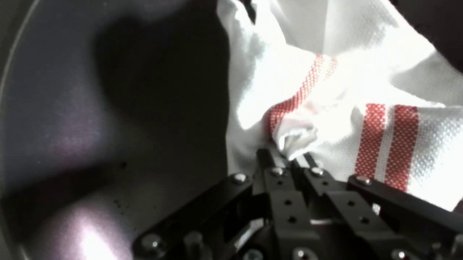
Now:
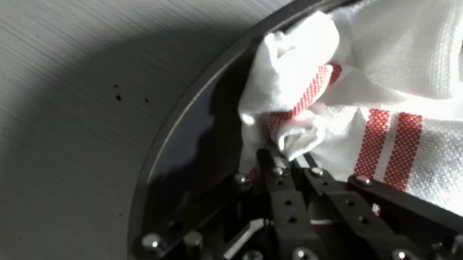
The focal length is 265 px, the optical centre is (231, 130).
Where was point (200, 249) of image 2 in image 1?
on the gripper
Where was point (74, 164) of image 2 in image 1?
out of view
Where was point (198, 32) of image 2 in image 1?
out of view
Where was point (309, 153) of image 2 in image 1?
moved
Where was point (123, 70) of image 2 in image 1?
out of view
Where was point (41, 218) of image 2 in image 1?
out of view
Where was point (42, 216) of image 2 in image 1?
out of view
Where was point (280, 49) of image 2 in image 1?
out of view
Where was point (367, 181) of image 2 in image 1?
on the gripper
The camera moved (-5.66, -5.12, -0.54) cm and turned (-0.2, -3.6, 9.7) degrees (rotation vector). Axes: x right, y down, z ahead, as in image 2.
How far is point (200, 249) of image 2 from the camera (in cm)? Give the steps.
Same point in image 1: it moves with the camera, so can't triangulate
Depth by eye ≈ 8.4 cm
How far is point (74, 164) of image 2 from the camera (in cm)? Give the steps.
Same point in image 1: out of view, so can't triangulate
Depth by eye ≈ 20.1 cm
